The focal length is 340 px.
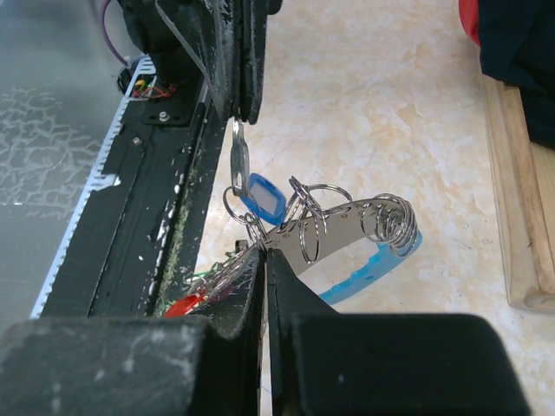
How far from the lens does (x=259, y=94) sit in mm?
114

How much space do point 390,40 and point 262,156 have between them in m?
0.282

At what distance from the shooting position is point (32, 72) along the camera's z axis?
0.552 m

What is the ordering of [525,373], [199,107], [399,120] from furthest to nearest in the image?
[199,107] → [399,120] → [525,373]

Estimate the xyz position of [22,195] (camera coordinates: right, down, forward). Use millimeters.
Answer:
(-329, -20, 435)

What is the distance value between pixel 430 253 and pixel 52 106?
1.849ft

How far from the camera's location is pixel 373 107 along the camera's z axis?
0.455 metres

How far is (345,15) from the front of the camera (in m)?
0.555

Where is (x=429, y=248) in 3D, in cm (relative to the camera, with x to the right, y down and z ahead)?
(16.1, 4.0, 35.8)

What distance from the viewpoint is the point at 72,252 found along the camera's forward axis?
1.279 ft

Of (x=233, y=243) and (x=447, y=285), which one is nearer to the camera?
(x=447, y=285)

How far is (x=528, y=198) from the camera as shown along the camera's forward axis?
31.7cm

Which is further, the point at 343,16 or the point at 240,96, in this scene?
the point at 343,16

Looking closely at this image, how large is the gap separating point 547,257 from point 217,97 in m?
0.314

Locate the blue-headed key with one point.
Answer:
(259,198)

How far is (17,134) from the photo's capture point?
0.487 m

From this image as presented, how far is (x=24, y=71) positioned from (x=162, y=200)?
0.378m

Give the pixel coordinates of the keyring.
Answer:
(316, 211)

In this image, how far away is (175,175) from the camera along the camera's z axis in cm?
43.5
